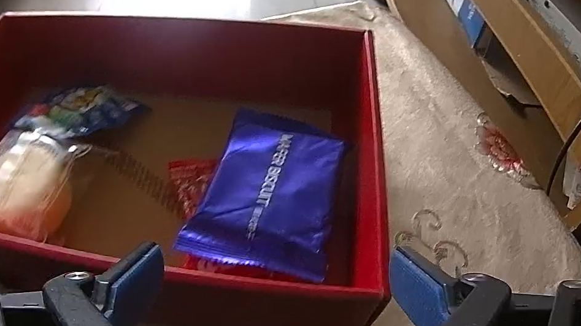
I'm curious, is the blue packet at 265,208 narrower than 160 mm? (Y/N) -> Y
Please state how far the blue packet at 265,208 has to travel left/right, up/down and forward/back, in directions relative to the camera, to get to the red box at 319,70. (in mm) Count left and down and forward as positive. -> -34, -84, +74
